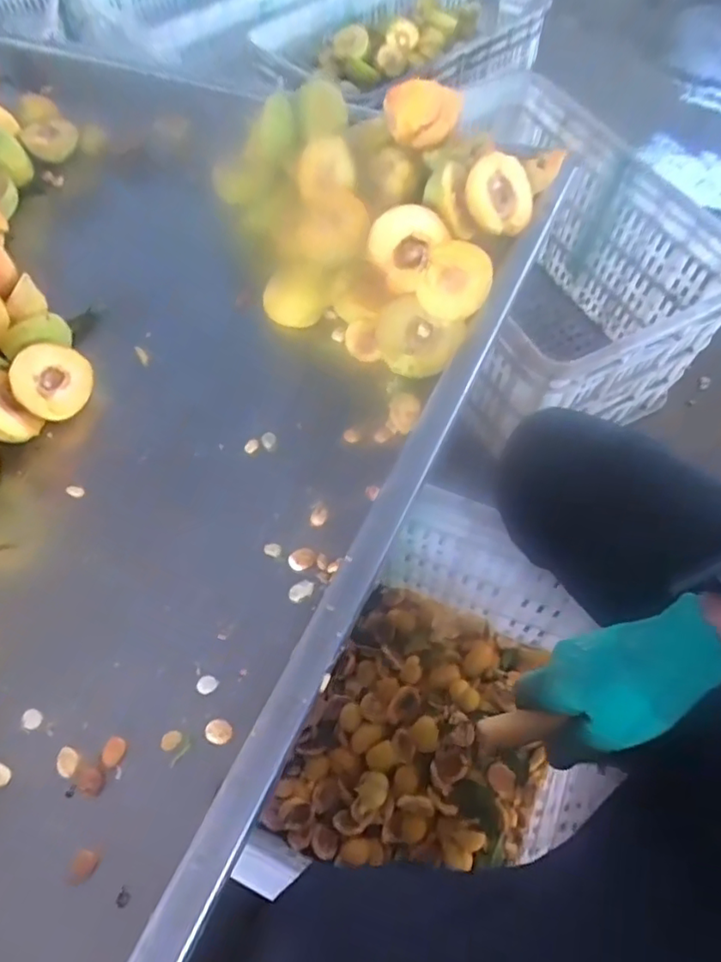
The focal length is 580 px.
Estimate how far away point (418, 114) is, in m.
0.472
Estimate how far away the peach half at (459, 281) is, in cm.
44.3
